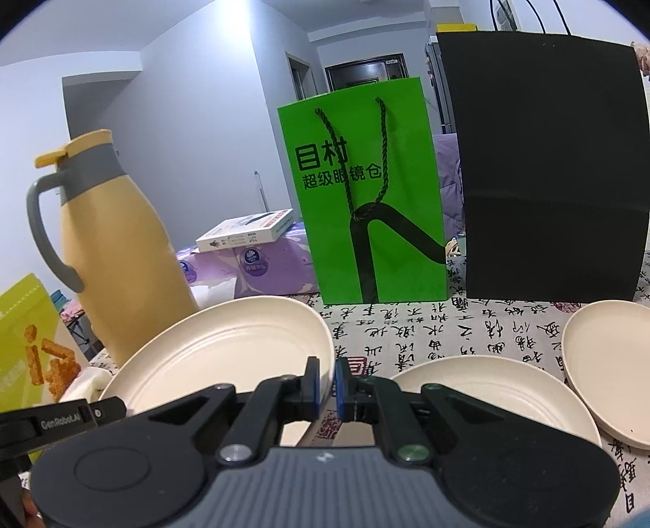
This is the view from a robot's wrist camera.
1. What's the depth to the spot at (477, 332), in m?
0.303 m
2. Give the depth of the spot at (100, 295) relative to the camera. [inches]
9.9 in
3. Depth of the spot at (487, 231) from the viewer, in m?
0.311 m
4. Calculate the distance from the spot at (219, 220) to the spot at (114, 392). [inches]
117.7 in
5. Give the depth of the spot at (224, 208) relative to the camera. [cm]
282.2 cm
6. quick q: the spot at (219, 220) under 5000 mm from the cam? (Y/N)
Y
